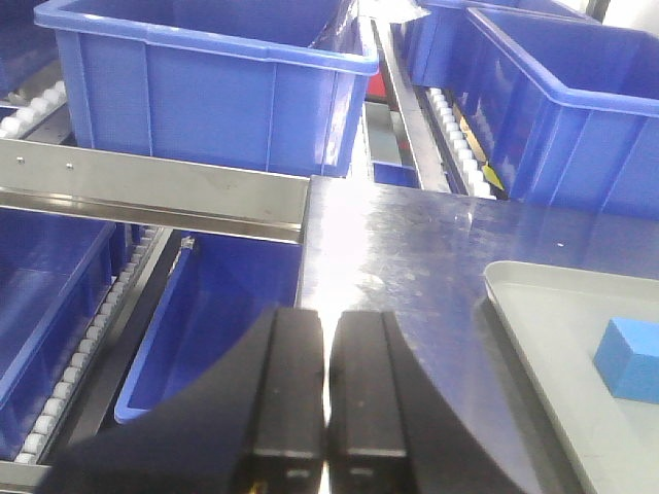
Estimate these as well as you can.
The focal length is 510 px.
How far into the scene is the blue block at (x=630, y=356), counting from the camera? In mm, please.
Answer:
roughly 295 millimeters
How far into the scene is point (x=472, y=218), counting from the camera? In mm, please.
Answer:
roughly 523 millimeters
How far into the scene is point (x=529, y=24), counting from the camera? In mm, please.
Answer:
roughly 851 millimeters
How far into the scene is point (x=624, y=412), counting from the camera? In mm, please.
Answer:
roughly 303 millimeters
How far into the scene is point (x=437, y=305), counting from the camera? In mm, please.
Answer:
roughly 378 millimeters
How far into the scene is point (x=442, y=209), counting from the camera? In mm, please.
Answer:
roughly 530 millimeters
